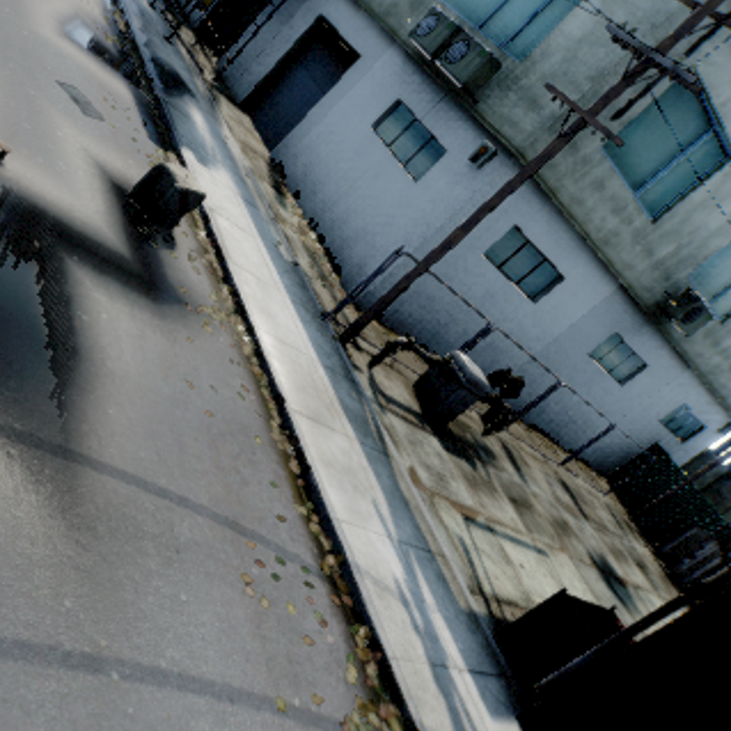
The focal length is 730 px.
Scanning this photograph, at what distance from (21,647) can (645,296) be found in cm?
1965

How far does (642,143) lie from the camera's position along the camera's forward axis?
1733 centimetres

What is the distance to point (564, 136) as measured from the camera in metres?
13.3

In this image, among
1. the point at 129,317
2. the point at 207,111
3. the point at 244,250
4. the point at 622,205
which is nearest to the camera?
the point at 129,317

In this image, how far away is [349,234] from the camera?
18353mm

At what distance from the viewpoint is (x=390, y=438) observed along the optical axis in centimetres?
1311

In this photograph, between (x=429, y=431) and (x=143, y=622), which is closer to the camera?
(x=143, y=622)

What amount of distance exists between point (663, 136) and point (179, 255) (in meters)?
11.9

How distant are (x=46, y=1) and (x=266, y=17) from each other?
8.88 metres

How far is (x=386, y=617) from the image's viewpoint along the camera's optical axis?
870 cm

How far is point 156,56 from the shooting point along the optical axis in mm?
19795

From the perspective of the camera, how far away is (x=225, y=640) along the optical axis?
6.57 metres

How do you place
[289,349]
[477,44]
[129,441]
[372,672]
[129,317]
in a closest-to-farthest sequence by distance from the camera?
[129,441]
[372,672]
[129,317]
[289,349]
[477,44]

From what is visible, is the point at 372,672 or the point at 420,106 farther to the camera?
the point at 420,106

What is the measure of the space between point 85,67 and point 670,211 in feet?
47.1

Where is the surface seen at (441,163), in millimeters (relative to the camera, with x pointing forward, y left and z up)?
(17328, -1726, 4767)

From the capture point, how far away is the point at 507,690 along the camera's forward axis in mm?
9916

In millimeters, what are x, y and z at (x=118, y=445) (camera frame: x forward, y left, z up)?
(7211, 2503, -798)

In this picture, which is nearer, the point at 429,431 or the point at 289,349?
the point at 289,349

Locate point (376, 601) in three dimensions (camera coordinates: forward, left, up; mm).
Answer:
(8789, -106, -2774)

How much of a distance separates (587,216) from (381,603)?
12.3 metres

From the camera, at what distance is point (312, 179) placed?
20.1 metres

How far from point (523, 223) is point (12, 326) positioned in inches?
515
